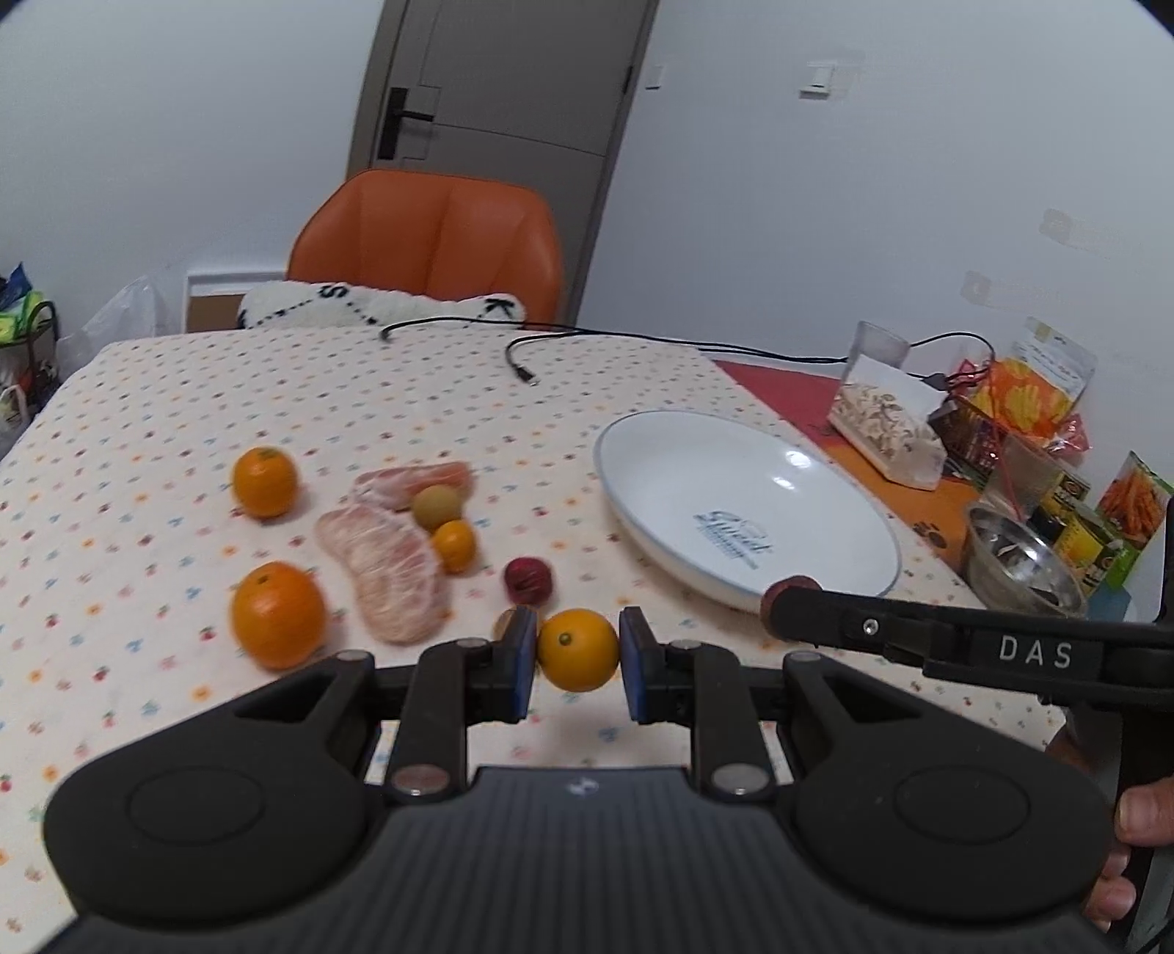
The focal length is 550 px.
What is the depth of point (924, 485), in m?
0.511
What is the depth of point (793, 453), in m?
0.396
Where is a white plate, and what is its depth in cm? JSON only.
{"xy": [727, 505], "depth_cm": 36.8}
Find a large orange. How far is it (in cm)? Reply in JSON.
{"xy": [577, 641], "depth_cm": 13.2}
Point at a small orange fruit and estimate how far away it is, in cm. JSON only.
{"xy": [279, 607], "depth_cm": 17.9}
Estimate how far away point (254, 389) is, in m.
0.367
